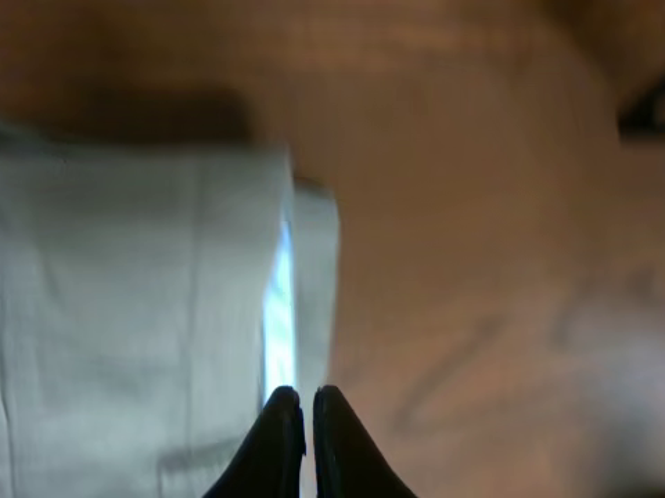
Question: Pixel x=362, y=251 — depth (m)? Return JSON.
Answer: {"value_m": 0.280}

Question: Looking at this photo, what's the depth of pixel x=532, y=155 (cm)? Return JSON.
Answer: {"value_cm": 33.2}

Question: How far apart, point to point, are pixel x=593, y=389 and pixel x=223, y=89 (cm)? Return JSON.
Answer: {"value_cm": 34.6}

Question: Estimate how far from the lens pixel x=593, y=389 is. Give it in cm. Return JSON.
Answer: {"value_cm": 35.6}

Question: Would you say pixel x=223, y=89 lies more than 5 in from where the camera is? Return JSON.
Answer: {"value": true}

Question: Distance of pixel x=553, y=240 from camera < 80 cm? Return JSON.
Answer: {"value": true}

